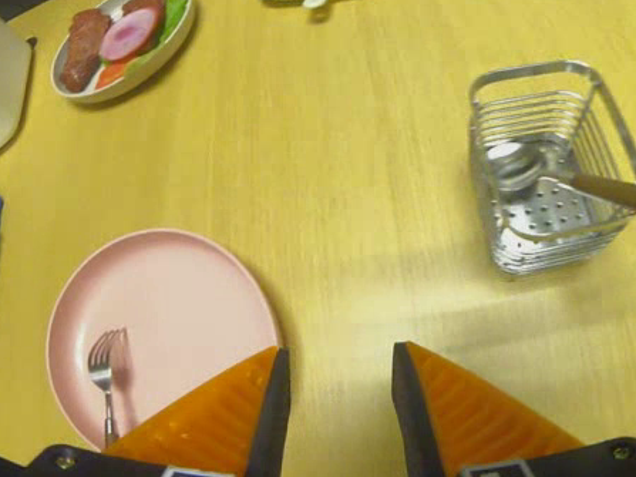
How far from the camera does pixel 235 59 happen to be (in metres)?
0.41

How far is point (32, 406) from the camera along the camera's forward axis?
0.33 metres

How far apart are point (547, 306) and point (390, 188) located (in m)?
0.14

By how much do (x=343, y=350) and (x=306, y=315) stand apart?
0.122 ft

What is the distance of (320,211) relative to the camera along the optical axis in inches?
12.96

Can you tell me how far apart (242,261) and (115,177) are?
17.1 cm

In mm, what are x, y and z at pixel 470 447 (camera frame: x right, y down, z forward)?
(35, 60, 95)

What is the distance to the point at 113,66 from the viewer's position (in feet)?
1.44

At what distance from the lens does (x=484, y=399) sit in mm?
116

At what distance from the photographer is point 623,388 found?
22.2cm

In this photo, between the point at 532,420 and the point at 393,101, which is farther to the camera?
the point at 393,101

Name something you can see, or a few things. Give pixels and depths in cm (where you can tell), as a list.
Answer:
- pink plate (181, 308): 32.3 cm
- wire holder (548, 163)
- wooden worktop (345, 141): 34.4 cm

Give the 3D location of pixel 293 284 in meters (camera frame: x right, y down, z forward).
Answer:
(-0.017, 0.036, 0.315)

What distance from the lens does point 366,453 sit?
0.26m

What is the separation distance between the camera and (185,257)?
0.33 metres

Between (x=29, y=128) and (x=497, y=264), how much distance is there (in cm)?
53.7

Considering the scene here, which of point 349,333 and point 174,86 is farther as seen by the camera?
point 174,86

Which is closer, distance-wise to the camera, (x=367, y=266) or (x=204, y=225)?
(x=367, y=266)
